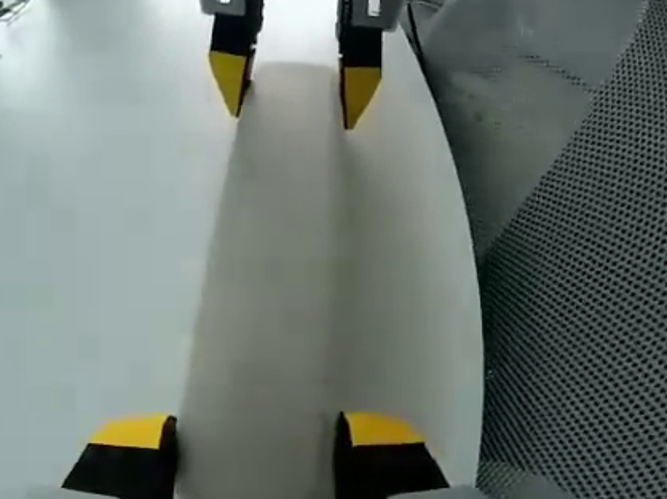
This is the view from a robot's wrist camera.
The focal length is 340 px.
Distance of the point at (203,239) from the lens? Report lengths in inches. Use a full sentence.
From the lens, the point at (203,239) is about 6.2 inches away.
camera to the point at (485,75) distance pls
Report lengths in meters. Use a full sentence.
Looking through the camera, the point at (485,75) is about 0.228 meters away.
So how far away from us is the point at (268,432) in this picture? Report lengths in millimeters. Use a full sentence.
Along the camera's viewing axis, the point at (268,432) is 97 millimeters out.
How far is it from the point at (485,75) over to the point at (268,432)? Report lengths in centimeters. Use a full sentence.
The estimated distance from the point at (268,432) to the point at (485,75) is 28.0 centimeters.
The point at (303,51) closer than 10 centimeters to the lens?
No
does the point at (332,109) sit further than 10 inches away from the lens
No
